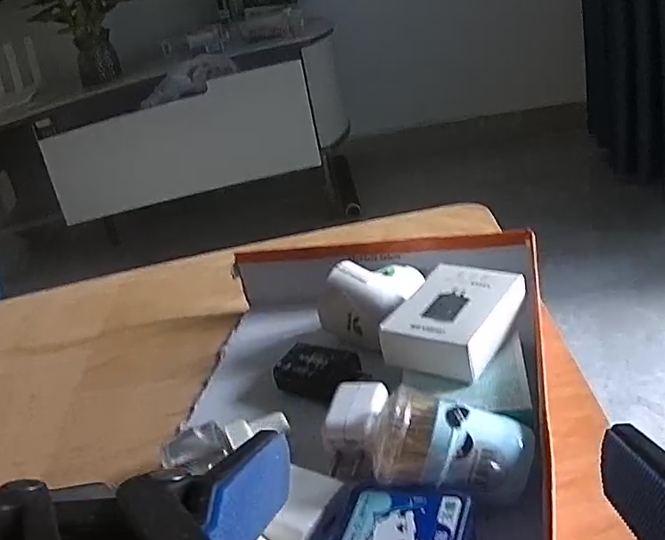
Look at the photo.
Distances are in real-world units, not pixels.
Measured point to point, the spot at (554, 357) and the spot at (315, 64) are 3.6 feet apart.
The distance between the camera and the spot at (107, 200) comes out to 4.5 feet.
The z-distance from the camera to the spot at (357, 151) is 5.8 feet.
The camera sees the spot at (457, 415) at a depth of 0.9 feet.
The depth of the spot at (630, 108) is 4.3 feet.
